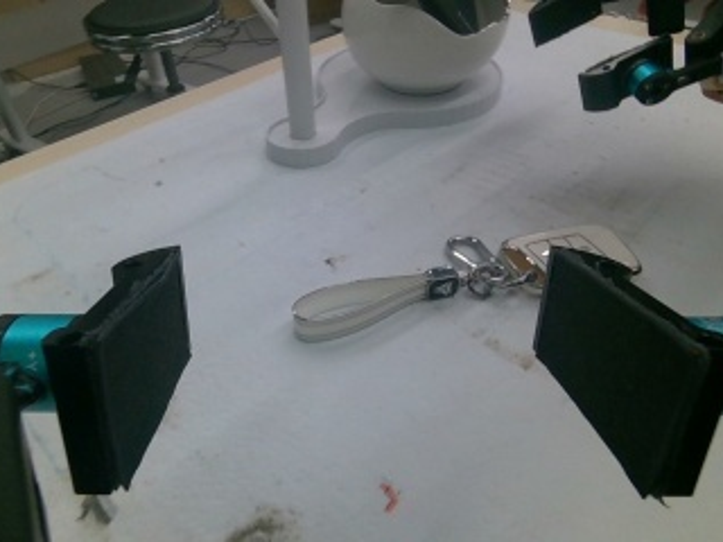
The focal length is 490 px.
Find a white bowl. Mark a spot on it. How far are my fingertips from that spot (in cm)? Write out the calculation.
Where the fingertips would meet: at (360, 303), depth ~ 11.4 cm
White bowl: at (410, 50), depth ~ 37.3 cm
Ahead = object depth - fingertip depth = 37.3 - 11.4 = 25.9 cm
Right of the fingertips ~ 6.0 cm
Down from the fingertips ~ -17.6 cm
Straight-line distance = sqrt(ahead**2 + right**2 + down**2) = sqrt(25.9**2 + 6.0**2 + (-17.6)**2) = 31.9 cm
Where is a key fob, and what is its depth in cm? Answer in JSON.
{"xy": [523, 254], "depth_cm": 26.5}
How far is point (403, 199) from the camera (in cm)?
33.3
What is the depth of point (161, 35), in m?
1.042
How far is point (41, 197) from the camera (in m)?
0.359
